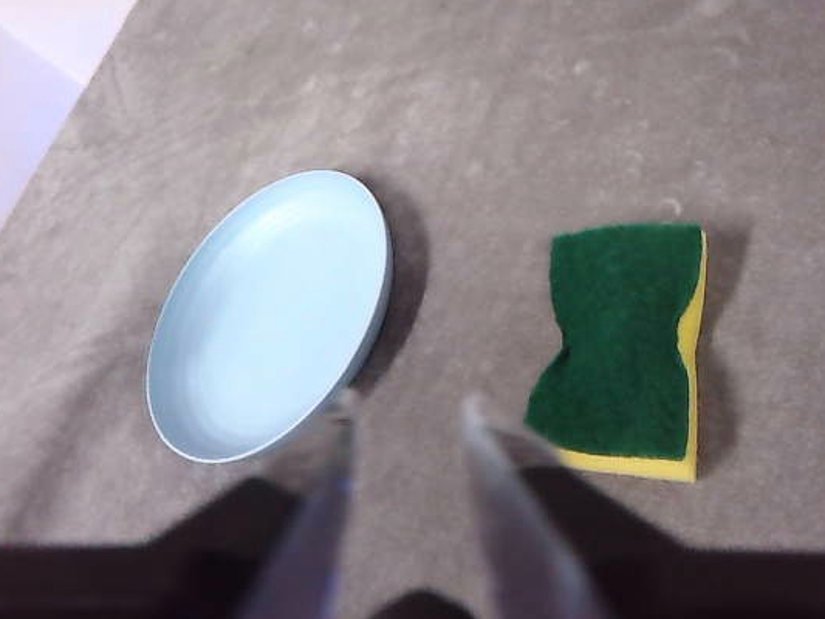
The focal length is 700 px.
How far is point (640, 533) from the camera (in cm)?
8.5
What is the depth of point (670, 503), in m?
0.276
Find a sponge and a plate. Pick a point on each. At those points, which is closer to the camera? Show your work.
Sponge: pixel (613, 400), depth ≈ 27.3 cm
Plate: pixel (270, 319), depth ≈ 46.4 cm
Depths: 27.3 < 46.4
Closer: sponge
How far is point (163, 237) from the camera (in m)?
0.606
